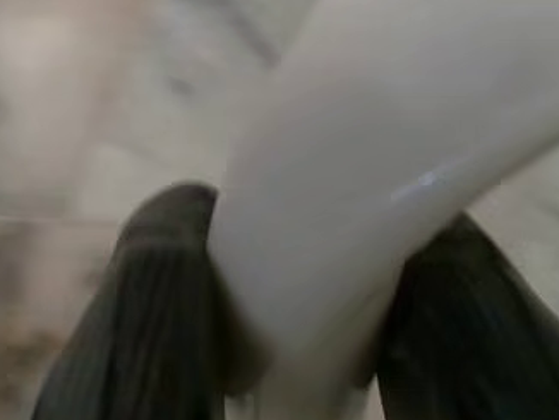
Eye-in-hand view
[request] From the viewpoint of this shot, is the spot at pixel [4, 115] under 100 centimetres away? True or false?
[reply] true
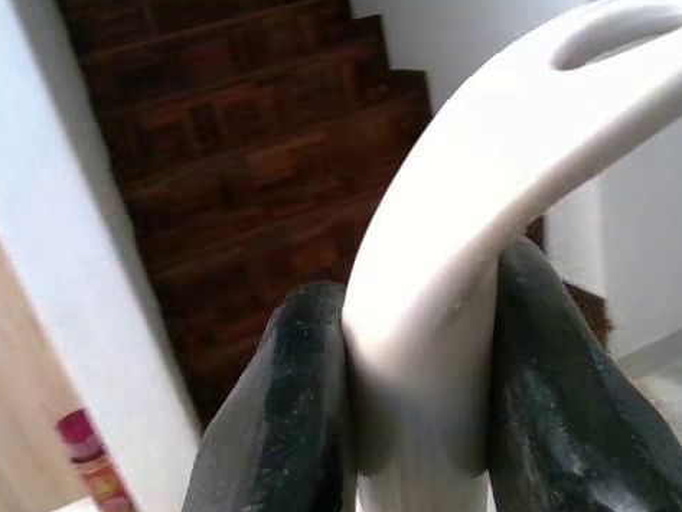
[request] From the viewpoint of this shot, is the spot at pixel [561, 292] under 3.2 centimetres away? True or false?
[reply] false
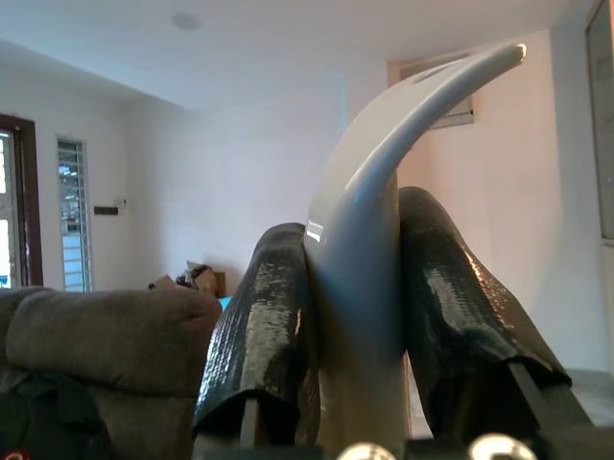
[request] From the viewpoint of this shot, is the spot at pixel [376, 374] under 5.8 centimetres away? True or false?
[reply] false
